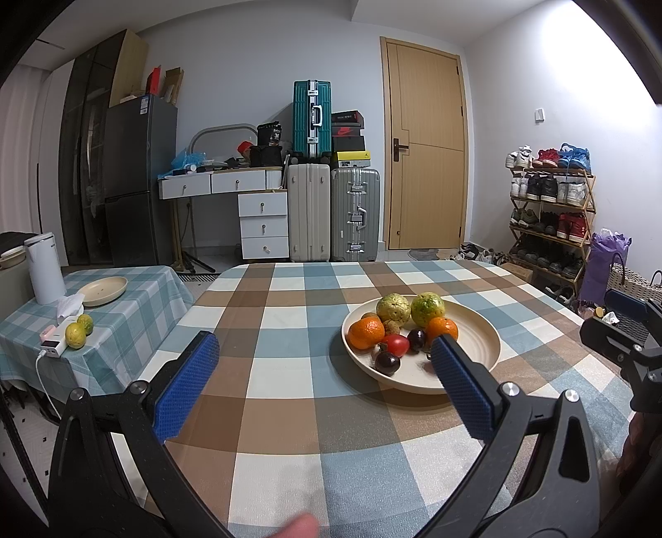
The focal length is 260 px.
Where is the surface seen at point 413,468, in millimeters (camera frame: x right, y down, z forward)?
(76, 179, 152)

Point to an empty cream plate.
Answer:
(104, 290)

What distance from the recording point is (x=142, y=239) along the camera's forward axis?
1867 mm

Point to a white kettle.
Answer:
[44,267]

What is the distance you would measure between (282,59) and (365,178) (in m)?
1.764

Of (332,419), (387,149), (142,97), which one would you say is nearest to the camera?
(332,419)

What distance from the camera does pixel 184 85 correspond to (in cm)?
204.4

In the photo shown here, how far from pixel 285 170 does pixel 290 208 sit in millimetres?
318

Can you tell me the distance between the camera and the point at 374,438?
191mm

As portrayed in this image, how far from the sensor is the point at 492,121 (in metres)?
2.186

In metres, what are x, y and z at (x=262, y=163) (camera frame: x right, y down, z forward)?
(-0.498, -0.770, 1.892)

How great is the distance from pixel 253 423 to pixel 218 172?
6.411ft

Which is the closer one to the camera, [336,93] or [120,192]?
[120,192]

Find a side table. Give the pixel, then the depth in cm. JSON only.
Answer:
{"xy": [137, 298], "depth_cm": 64.8}

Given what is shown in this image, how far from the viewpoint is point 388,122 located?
2.473m

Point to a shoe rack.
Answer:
(550,215)

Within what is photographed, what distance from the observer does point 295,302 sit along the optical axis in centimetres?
47.1

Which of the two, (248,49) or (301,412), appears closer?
(301,412)

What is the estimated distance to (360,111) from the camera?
240.4 cm

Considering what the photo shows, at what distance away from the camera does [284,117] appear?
7.607 ft

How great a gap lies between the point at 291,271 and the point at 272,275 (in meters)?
0.055
